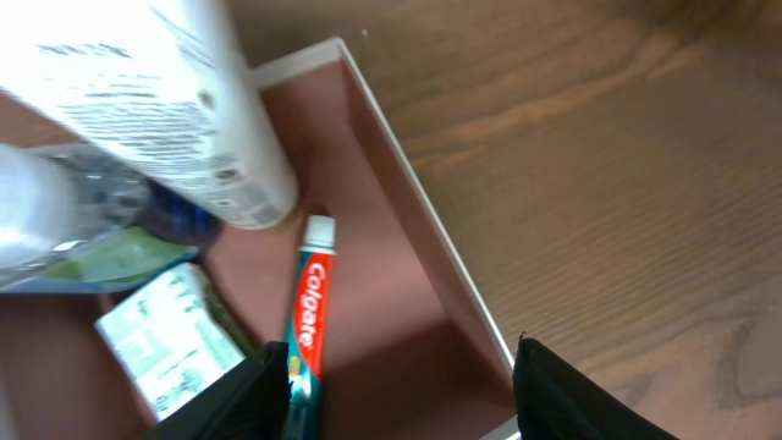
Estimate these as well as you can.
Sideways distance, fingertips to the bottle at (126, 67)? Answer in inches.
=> left 2.5 in
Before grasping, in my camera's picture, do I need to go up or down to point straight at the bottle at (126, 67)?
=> up
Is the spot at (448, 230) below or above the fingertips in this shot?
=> above
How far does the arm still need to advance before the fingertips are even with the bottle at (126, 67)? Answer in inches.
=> 1.2 in
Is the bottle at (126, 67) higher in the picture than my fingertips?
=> yes
